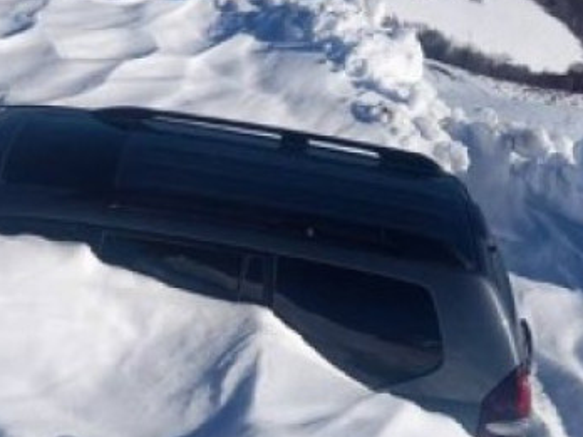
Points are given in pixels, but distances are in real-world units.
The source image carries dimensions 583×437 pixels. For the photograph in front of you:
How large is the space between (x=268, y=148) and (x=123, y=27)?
3674 millimetres

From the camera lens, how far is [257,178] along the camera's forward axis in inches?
234

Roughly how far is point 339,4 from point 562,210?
2.77 metres

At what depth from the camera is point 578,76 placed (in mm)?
16910

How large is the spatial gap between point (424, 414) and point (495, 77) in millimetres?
9951

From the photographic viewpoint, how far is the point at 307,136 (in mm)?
6634

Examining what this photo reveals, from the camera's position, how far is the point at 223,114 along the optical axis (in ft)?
28.9

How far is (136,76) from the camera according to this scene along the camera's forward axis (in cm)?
897

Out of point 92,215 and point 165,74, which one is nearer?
point 92,215

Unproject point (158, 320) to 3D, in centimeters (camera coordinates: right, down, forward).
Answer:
(-52, 40, 555)

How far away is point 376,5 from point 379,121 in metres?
1.91

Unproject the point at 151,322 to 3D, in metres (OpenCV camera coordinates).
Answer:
(-0.54, 0.40, 5.54)

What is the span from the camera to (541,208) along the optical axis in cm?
851

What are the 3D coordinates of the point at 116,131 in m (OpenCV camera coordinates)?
(-0.76, -0.38, 6.22)

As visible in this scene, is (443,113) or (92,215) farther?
(443,113)

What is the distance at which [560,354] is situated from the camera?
291 inches

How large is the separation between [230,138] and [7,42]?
3.12 m

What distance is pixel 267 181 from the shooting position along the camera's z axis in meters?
5.92

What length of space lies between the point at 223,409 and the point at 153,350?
39 cm

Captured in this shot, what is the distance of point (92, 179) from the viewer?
5765 millimetres
